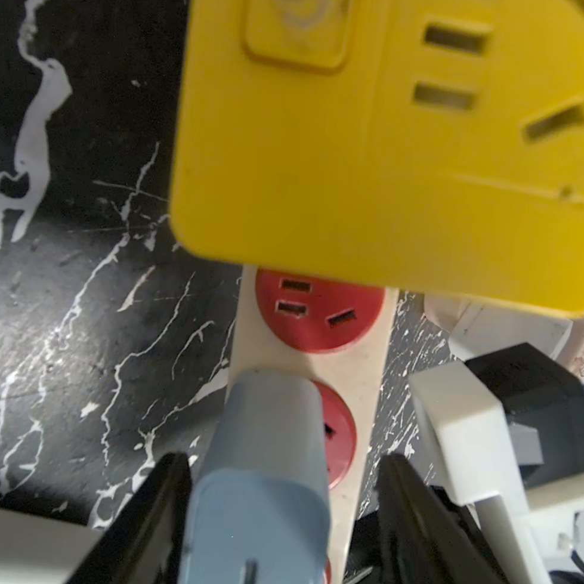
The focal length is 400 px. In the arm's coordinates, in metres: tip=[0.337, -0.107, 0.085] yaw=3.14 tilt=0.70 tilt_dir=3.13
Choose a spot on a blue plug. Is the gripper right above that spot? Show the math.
Blue plug: pixel (255, 518)
Going straight down, the gripper lands at: (151, 318)
Gap right in the image: about -0.017 m (measured in the arm's xy plane; from this camera angle, the point appears right of the landing spot)
Gap up in the image: about 0.016 m (measured in the arm's xy plane; from this camera angle, the point appears below the landing spot)
Image right, in the arm's axes = (cos(yaw), sin(yaw)) = (cos(3.14), sin(3.14)) = (-1.000, 0.002)
Image up, in the arm's axes = (-sin(yaw), cos(yaw)) = (-0.002, -1.000)
Move = gap right * image right + gap up * image up = -0.017 * (-1.000, 0.002) + 0.016 * (-0.002, -1.000) = (0.017, -0.016) m
Target = tip + move = (0.337, -0.107) + (0.017, -0.016) = (0.354, -0.123) m
Length of the move = sqrt(0.017^2 + (-0.016)^2) = 0.023 m
Lined up (within 0.02 m)? 0.023 >= 0.02, so no
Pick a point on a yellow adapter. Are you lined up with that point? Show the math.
Yellow adapter: pixel (408, 85)
Going straight down, the gripper lands at: (151, 318)
Gap right in the image: about 0.008 m
Gap up in the image: about 0.082 m
Image right, in the arm's axes = (cos(yaw), sin(yaw)) = (cos(3.14), sin(3.14)) = (-1.000, 0.002)
Image up, in the arm's axes = (-sin(yaw), cos(yaw)) = (-0.002, -1.000)
Move = gap right * image right + gap up * image up = 0.008 * (-1.000, 0.002) + 0.082 * (-0.002, -1.000) = (-0.008, -0.082) m
Target = tip + move = (0.337, -0.107) + (-0.008, -0.082) = (0.329, -0.189) m
Length of the move = sqrt((-0.008)^2 + (-0.082)^2) = 0.082 m
Lined up (within 0.02 m)? 0.082 >= 0.02, so no
